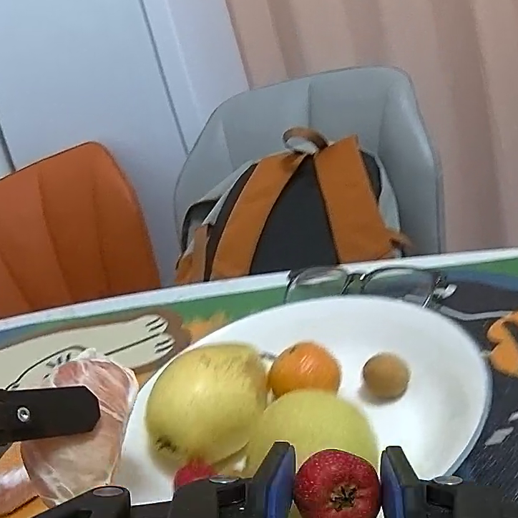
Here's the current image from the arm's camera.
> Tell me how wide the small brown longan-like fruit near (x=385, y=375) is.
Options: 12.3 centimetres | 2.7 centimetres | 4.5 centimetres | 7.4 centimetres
2.7 centimetres
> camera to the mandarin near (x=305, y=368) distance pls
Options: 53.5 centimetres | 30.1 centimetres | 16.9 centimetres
30.1 centimetres
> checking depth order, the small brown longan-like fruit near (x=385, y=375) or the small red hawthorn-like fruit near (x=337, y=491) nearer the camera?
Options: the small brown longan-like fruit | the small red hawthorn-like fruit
the small red hawthorn-like fruit
